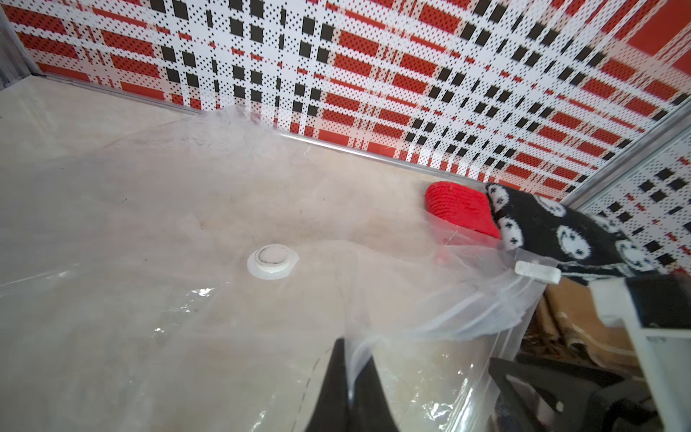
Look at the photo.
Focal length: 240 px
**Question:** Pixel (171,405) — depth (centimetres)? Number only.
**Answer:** 20

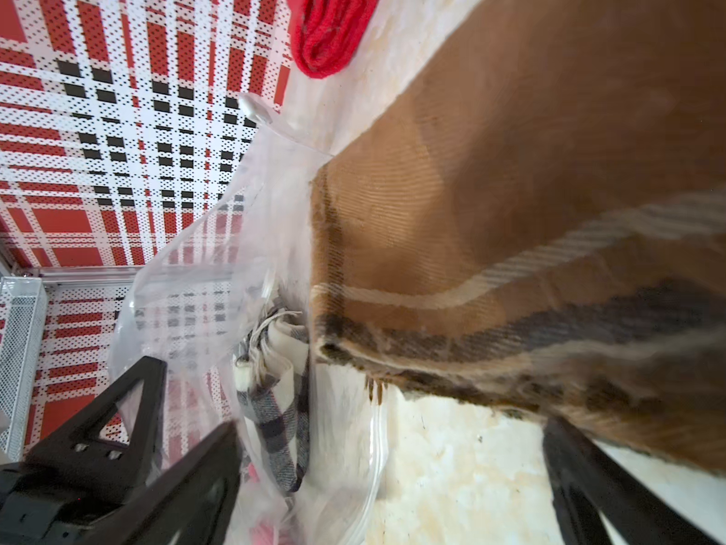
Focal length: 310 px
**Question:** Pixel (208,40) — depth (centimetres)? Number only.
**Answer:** 48

